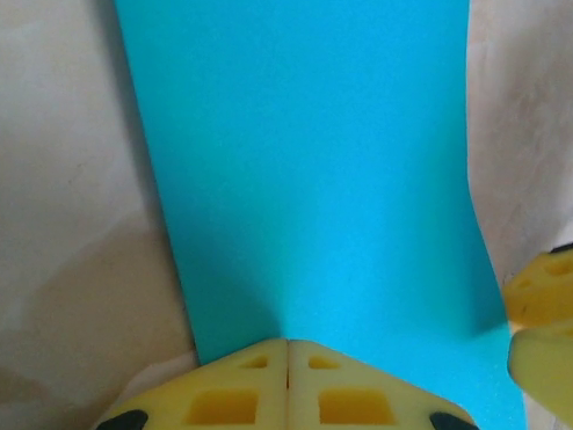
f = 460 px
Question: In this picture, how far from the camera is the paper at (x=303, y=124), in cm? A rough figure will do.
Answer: Looks like 9 centimeters.

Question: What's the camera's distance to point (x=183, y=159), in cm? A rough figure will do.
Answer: Around 7 centimeters.

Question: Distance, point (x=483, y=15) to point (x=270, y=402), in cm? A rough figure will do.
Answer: It comes to 12 centimeters.

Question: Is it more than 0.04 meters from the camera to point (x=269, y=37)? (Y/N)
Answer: Y

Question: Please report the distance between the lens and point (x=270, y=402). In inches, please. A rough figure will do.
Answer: About 3 inches.

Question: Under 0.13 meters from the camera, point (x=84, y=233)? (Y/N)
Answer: Y

